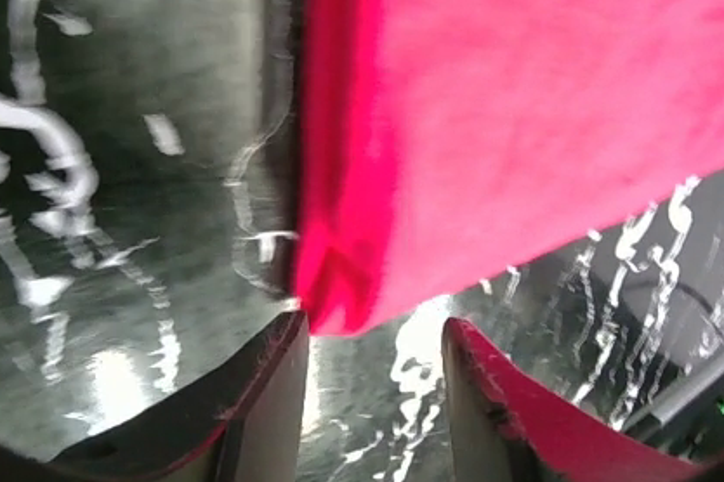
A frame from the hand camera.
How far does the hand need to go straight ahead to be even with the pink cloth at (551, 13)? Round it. 6 cm more.
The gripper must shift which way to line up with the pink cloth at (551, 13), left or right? Hmm, right.
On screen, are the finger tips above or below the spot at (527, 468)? In the photo, the finger tips are above the spot at (527, 468).
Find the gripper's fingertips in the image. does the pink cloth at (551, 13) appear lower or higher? The pink cloth at (551, 13) is higher in the image.
